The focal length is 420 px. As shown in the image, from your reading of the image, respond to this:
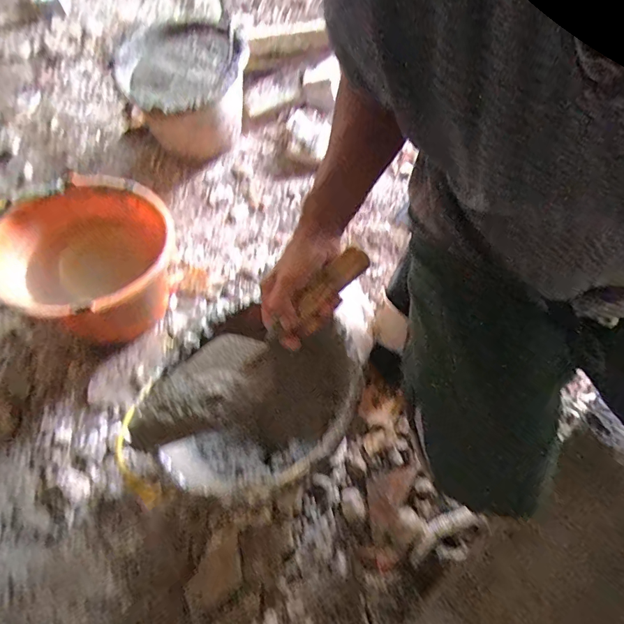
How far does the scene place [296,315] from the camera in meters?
0.428

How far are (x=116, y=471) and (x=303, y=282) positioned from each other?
50.0 cm

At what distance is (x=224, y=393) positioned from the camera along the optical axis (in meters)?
0.435

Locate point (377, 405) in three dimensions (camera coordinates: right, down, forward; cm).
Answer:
(11.4, 16.2, 72.9)

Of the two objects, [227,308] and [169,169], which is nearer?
[227,308]

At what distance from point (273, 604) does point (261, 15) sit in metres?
1.398

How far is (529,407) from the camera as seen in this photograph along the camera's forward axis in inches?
20.44

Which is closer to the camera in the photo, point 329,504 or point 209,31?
point 329,504

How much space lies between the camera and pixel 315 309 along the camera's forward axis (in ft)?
1.433

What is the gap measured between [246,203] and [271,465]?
1.853 feet

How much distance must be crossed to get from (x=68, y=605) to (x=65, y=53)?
1.298m

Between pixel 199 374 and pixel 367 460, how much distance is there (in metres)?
0.379

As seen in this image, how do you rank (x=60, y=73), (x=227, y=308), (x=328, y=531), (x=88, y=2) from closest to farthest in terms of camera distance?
1. (x=227, y=308)
2. (x=328, y=531)
3. (x=60, y=73)
4. (x=88, y=2)

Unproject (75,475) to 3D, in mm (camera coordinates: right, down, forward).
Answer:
(-394, 272, 697)

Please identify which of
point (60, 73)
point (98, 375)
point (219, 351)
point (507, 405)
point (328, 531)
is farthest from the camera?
point (60, 73)

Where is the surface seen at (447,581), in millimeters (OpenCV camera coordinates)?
(187, 370, 578)

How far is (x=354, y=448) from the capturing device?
27.86 inches

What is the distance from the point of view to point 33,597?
64.0 centimetres

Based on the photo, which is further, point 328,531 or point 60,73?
point 60,73

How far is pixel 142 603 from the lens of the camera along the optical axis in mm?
618

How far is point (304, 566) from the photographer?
2.105 ft

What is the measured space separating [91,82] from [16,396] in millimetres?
830

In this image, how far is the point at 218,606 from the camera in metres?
0.619
